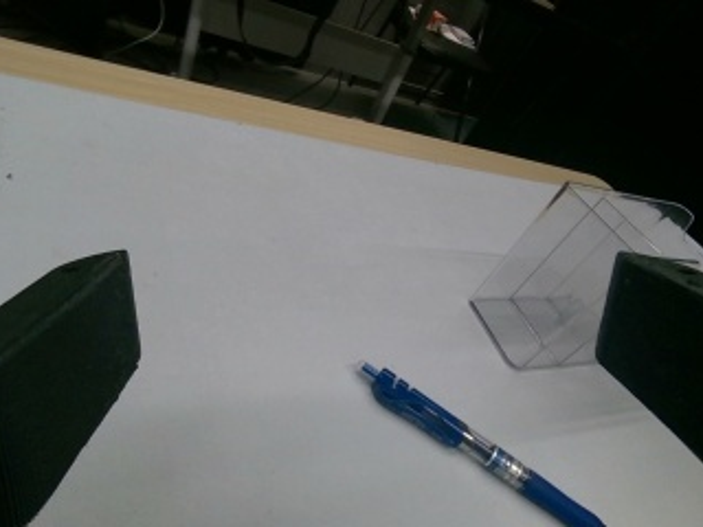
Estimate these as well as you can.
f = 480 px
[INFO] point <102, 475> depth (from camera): 17 cm
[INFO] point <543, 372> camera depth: 31 cm
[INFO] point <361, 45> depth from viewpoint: 165 cm
